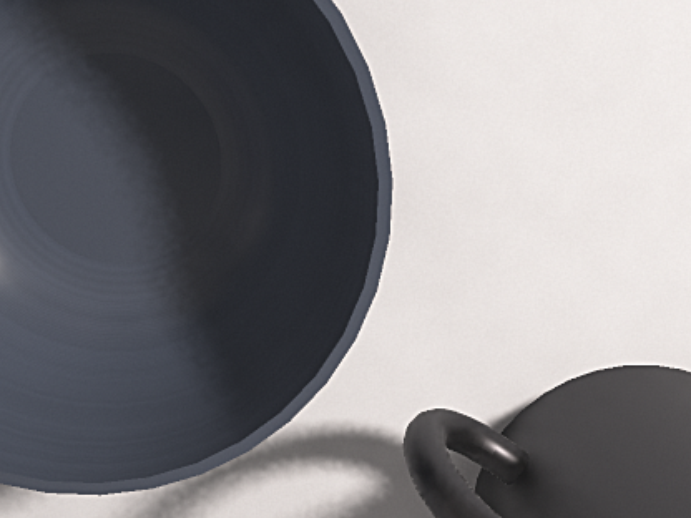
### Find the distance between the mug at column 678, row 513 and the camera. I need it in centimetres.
Approx. 21.5 cm

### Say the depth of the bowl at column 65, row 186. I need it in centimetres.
Approx. 28.2 cm

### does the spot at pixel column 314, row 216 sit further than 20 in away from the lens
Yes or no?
No

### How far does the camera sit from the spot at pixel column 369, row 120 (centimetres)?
Approx. 22.6 cm

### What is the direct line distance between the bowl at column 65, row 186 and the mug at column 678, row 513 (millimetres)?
Approx. 171 mm

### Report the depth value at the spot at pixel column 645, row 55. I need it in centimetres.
Approx. 27.9 cm

